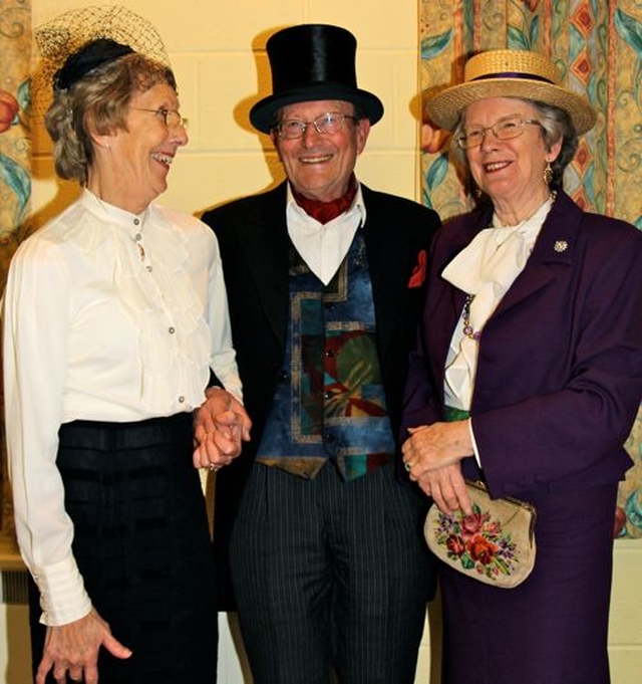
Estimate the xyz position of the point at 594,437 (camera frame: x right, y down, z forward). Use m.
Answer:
(0.49, 0.17, 1.58)

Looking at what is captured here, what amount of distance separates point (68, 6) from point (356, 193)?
104 centimetres

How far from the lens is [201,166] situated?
2.49 metres

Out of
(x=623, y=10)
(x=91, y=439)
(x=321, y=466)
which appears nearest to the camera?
(x=91, y=439)

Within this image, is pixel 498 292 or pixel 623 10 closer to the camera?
pixel 498 292

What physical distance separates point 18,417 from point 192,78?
51.2 inches

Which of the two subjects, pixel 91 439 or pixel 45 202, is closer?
pixel 91 439

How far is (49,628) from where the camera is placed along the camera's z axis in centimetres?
154

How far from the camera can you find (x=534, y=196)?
70.7 inches

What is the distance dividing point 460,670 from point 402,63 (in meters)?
1.56

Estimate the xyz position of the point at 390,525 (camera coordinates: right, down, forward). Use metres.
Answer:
(0.15, 0.39, 1.90)

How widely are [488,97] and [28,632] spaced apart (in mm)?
1925

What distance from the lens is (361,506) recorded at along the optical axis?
1886 mm

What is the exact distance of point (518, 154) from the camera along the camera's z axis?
175cm

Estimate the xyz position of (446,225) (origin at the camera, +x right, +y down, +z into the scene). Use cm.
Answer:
(28, -26, 198)

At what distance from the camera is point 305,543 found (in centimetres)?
190

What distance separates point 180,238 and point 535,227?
28.5 inches

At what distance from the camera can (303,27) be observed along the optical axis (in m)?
1.98

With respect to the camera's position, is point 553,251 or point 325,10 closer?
point 553,251

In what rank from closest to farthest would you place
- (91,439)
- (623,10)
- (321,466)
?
(91,439) → (321,466) → (623,10)

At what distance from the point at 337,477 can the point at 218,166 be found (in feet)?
3.41

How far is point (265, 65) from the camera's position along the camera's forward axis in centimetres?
246

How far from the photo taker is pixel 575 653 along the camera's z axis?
1659mm
